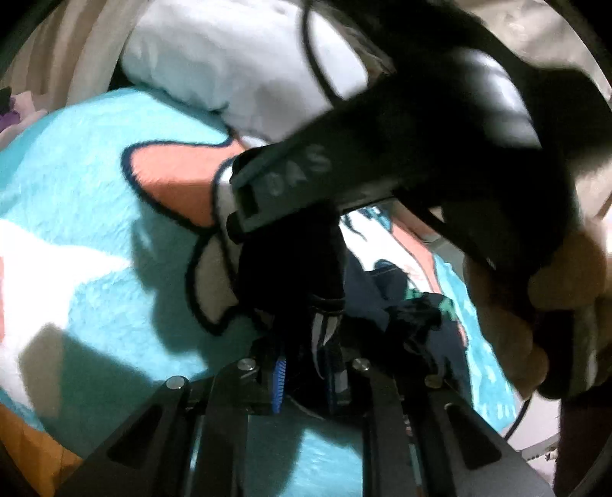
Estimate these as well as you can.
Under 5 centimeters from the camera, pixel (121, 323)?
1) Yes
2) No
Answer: 2
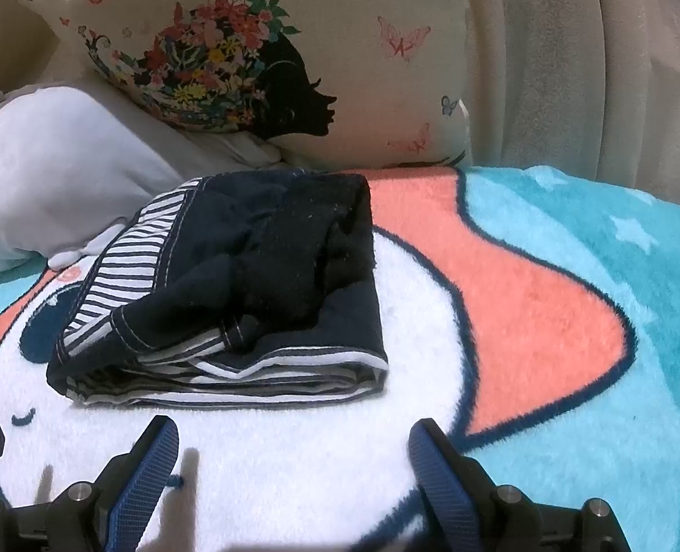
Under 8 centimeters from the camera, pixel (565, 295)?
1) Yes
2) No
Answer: 2
